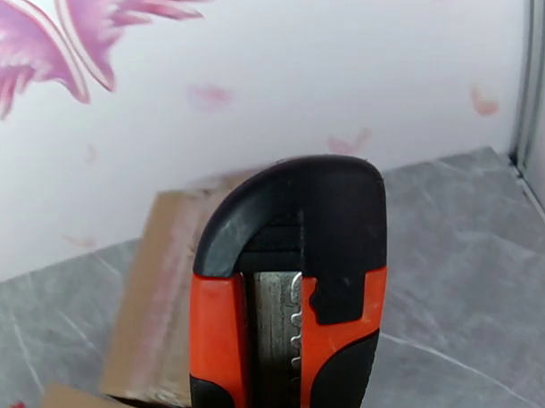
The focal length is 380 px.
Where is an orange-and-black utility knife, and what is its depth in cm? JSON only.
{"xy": [288, 285], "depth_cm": 6.9}
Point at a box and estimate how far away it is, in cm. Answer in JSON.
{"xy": [144, 371], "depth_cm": 28.2}
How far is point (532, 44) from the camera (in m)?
0.358
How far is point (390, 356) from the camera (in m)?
0.396
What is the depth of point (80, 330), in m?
0.545
